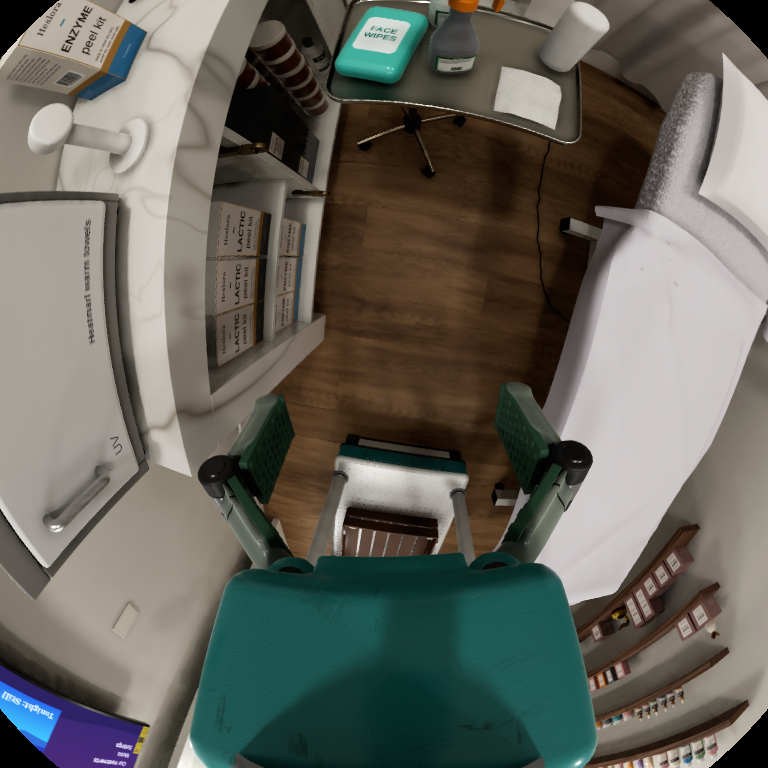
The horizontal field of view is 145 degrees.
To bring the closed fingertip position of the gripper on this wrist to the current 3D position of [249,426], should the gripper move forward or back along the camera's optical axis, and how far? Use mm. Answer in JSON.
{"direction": "back", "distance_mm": 25}

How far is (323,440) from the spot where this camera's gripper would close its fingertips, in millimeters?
1404

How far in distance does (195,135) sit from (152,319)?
26.9 centimetres

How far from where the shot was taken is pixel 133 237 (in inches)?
11.25

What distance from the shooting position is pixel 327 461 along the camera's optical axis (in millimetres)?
1529

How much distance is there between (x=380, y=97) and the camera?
300 mm

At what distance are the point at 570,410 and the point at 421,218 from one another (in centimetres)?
87.3

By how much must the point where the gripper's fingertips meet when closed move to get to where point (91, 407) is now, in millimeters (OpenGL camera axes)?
(-393, -20, -133)

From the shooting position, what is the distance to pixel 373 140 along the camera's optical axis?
3.066 feet

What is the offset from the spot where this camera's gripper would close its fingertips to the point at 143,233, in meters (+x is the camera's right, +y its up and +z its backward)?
(-0.330, 0.216, -0.148)

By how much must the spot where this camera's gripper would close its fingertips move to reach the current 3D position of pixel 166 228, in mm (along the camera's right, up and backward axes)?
(-284, 212, -148)

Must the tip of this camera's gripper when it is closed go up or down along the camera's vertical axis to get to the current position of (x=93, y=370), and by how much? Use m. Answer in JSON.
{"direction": "up", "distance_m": 0.029}

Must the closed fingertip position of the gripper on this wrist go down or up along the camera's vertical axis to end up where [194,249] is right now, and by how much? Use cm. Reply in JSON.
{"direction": "up", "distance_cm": 21.0}

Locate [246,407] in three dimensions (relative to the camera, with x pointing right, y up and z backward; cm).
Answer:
(-31.2, -5.3, -64.0)

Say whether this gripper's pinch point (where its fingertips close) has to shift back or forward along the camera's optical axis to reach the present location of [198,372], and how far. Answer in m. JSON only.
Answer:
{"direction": "forward", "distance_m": 0.300}

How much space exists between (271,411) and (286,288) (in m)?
0.874

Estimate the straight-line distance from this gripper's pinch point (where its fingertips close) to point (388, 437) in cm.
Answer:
132.7

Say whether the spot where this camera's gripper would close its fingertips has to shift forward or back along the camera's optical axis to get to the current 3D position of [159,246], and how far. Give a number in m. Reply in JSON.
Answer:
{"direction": "forward", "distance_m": 0.155}

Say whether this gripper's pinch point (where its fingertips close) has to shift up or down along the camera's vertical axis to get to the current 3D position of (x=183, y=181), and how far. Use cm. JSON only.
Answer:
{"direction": "up", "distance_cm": 28.3}

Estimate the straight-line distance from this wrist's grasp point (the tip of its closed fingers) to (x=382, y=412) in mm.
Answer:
1260
